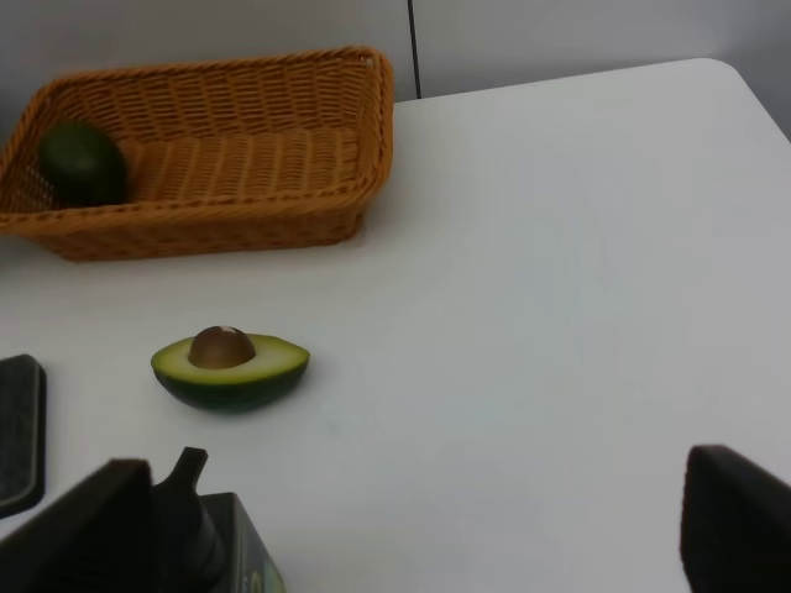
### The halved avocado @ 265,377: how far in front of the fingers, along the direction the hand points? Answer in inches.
11.2

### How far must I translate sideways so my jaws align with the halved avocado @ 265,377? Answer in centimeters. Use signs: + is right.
-7.8

